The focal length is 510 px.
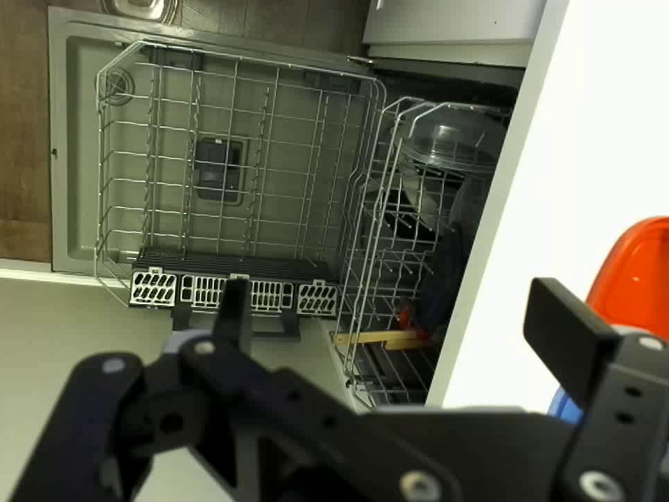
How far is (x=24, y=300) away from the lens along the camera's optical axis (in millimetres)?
1191

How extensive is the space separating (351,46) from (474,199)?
0.577 m

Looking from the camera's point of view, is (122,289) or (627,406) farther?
(122,289)

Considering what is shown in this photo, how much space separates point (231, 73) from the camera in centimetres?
111.6

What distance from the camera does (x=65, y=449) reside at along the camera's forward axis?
0.081m

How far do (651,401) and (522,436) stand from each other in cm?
2.4

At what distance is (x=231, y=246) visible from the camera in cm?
125.8

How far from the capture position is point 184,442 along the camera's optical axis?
0.372 feet

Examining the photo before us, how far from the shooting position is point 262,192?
1222 mm

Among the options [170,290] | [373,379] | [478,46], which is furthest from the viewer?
[170,290]

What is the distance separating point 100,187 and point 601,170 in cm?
101.4

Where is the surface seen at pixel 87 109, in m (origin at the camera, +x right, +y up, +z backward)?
(-0.541, 0.311, -1.083)

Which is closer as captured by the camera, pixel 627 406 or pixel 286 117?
pixel 627 406

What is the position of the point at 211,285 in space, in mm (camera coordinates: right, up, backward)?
(-273, -76, -1112)

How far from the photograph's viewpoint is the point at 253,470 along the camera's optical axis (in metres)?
0.097

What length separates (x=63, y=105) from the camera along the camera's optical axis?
42.05 inches

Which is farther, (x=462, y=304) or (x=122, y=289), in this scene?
(x=122, y=289)

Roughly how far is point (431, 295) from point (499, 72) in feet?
1.327

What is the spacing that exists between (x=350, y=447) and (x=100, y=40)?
1.180 metres

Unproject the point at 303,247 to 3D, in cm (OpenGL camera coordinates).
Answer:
(-8.0, 0.8, -129.6)

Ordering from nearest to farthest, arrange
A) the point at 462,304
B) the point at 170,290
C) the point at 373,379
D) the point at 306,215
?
the point at 462,304 → the point at 373,379 → the point at 170,290 → the point at 306,215

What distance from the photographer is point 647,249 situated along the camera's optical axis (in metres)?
0.545

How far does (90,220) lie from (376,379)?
0.769 m
